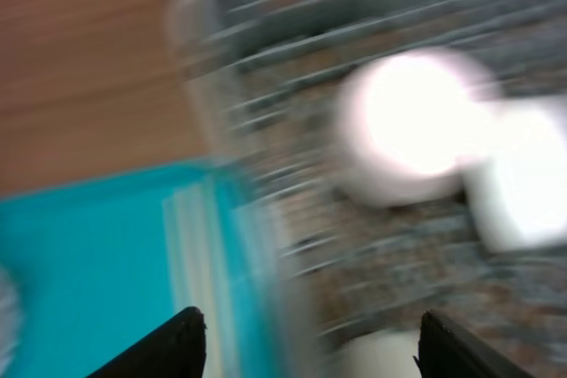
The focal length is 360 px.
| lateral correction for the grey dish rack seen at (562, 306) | Right. |
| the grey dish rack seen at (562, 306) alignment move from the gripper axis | Right 0.205 metres; down 0.131 metres. |
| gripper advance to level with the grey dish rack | 0.157 metres. |
